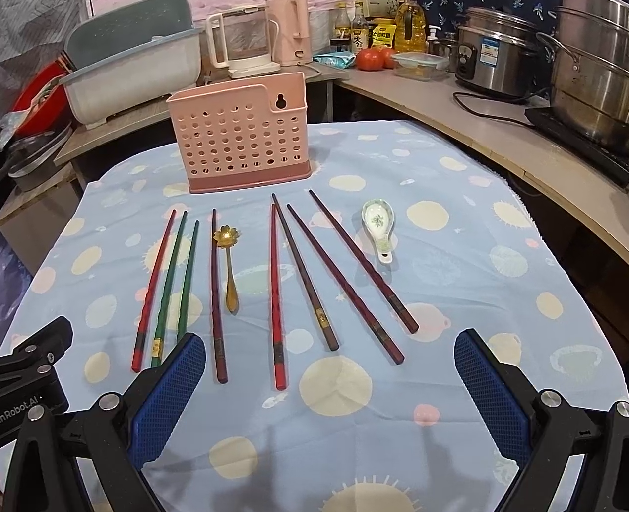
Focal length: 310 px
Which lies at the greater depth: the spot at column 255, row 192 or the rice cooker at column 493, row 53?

The rice cooker at column 493, row 53

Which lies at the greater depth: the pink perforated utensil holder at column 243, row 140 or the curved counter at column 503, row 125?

The curved counter

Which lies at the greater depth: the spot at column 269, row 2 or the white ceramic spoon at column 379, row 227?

The spot at column 269, row 2

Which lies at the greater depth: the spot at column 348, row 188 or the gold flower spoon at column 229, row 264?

The spot at column 348, row 188

